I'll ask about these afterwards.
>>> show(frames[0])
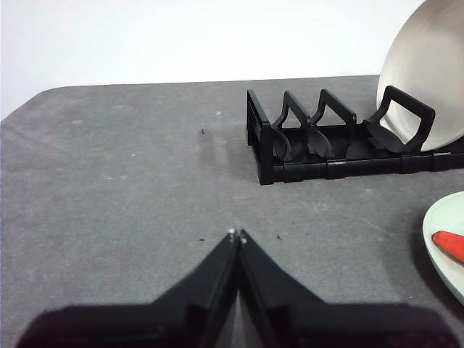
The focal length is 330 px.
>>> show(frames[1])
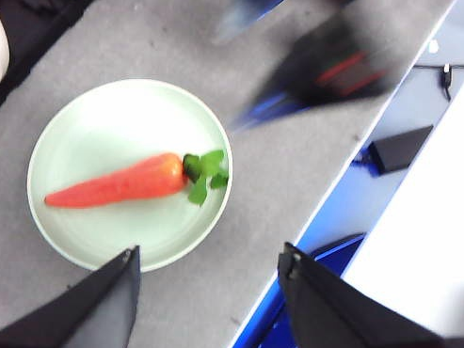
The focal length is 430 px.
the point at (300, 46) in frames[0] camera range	74.5 centimetres.
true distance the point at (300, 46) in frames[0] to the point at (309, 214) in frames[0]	52.6 centimetres.
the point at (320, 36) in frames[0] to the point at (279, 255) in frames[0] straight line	60.4 centimetres.
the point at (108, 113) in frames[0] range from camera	59.4 centimetres.
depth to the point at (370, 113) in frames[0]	59.0 centimetres.
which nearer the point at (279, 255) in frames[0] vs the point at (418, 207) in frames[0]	The point at (279, 255) in frames[0].
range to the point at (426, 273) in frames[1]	39.7 centimetres.
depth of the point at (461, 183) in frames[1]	42.3 centimetres.
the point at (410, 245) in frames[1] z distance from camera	40.5 centimetres.
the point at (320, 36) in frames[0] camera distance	73.8 centimetres.
